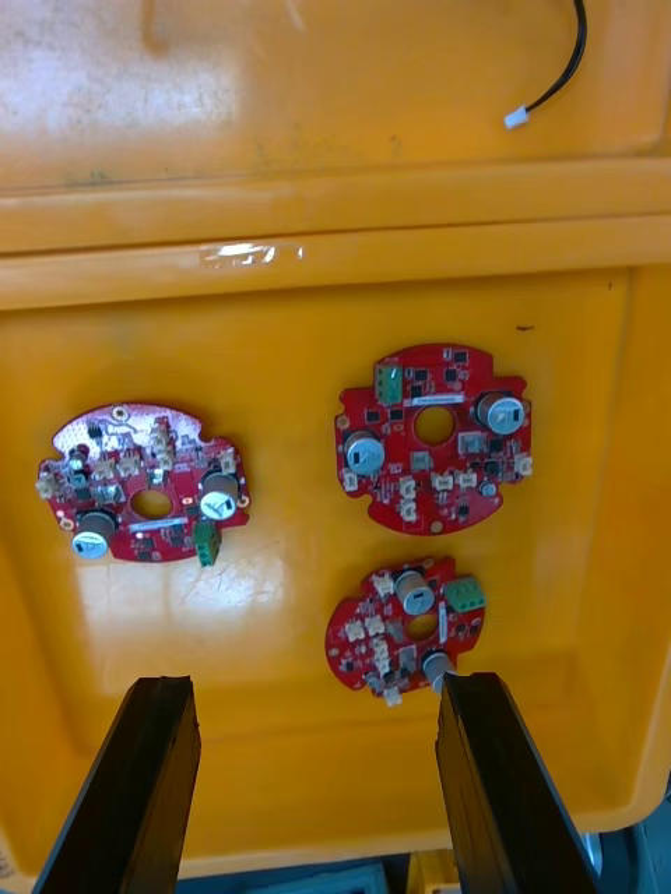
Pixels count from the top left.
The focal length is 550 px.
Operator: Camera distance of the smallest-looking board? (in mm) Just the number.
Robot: 295
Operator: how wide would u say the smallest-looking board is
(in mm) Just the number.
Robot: 91
